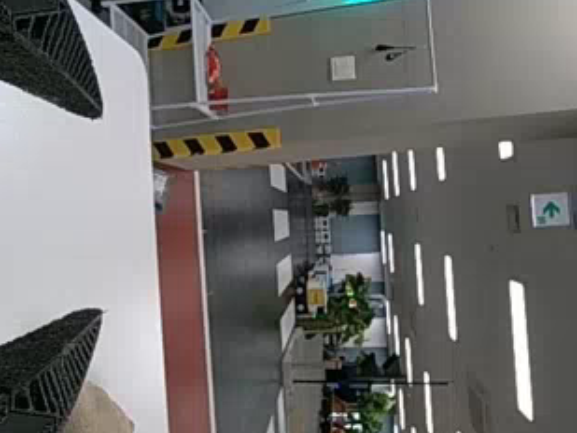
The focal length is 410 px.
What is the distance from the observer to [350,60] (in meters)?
2.163

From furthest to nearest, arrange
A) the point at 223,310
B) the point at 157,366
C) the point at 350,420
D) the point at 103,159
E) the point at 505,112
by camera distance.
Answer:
the point at 350,420, the point at 223,310, the point at 505,112, the point at 157,366, the point at 103,159

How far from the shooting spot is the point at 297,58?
2208 mm

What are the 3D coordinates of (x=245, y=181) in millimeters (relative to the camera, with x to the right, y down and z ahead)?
(-544, -432, 5031)

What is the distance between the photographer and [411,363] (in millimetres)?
8870

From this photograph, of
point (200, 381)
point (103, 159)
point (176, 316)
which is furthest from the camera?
point (200, 381)

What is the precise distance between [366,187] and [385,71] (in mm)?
8608

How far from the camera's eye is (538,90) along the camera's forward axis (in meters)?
2.038

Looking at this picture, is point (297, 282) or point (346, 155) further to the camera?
point (297, 282)

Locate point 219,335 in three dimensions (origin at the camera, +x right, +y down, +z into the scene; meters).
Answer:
(-0.612, 1.044, 3.531)

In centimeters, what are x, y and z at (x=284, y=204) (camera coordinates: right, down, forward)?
(-9.4, -25.3, 844.7)

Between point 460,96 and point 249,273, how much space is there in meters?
3.325

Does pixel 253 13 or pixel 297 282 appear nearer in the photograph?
pixel 253 13

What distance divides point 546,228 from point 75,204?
3719 millimetres

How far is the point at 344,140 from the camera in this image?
7.683 feet

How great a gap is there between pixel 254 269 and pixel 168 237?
2.652 m

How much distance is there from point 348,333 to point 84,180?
29.884 feet

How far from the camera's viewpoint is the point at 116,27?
6.365ft

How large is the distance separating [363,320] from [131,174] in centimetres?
911.6

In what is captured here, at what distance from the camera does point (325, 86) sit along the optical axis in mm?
2182

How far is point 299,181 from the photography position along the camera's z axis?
1076.1 cm

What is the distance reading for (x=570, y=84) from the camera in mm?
2019
